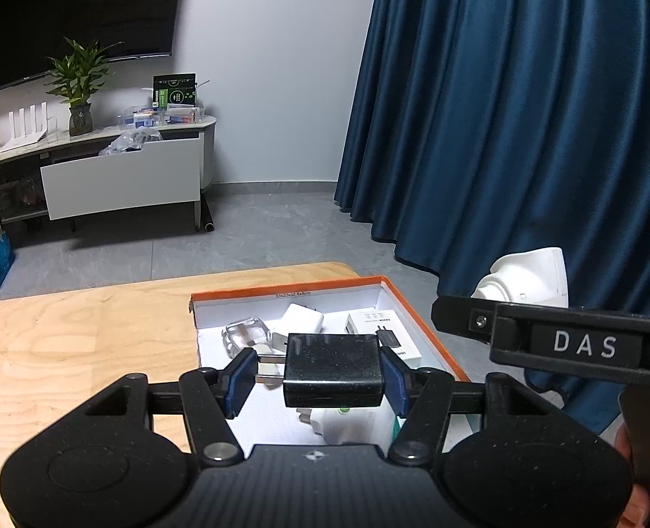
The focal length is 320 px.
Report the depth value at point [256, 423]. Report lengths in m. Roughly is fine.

0.25 meters

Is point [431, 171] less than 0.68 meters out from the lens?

nope

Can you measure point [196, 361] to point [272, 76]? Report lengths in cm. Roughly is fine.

145 centimeters

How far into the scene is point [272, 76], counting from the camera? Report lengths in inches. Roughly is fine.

53 inches

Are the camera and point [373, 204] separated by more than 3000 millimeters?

nope

